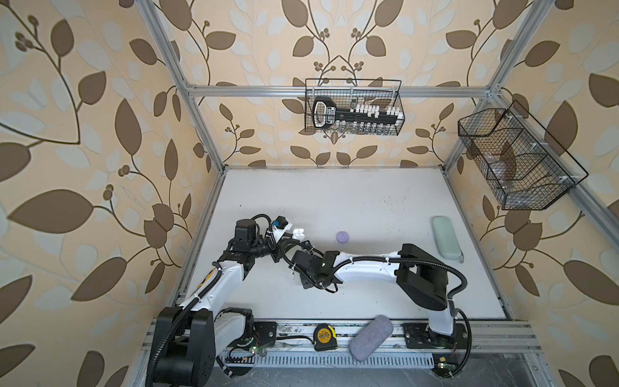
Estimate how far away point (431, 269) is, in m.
0.501
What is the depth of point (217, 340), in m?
0.505
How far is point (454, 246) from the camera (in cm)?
92.1
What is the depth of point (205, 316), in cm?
42.2
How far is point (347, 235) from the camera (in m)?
0.975
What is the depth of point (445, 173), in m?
1.249
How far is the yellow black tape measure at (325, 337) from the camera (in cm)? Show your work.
Actual span: about 7.4 cm
Endpoints: (313, 337), (337, 337)
Span in pixels = 337 - 313 = 24 px
Focal length: about 240 px
Distance = focal length * actual span / span in pixels = 240 * 7.4 / 24 = 74.0 cm
